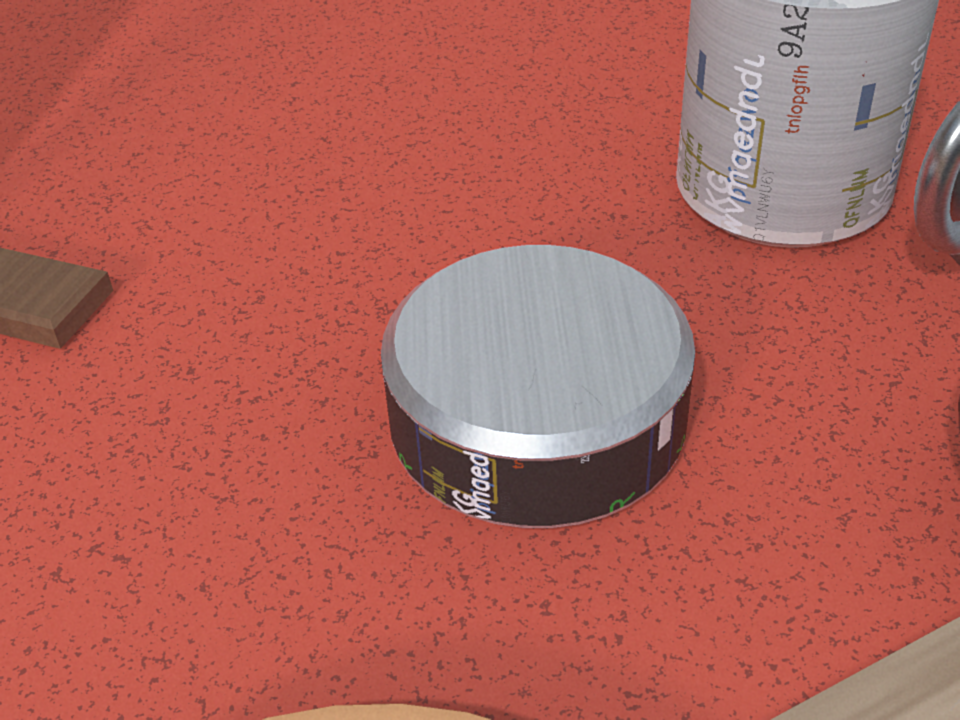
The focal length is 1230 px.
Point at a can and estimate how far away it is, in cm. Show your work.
Pixel: (538, 385)
Opposite edges: (385, 386), (691, 386)
Apparent size = 691 - 385 = 306 px
True size ~ 8.0 cm
Depth = focal length * true size / apparent size = 1230 * 8.0 / 306 = 32.2 cm
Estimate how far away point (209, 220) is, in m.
0.435
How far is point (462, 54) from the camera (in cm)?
51.5
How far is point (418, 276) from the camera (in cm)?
40.8
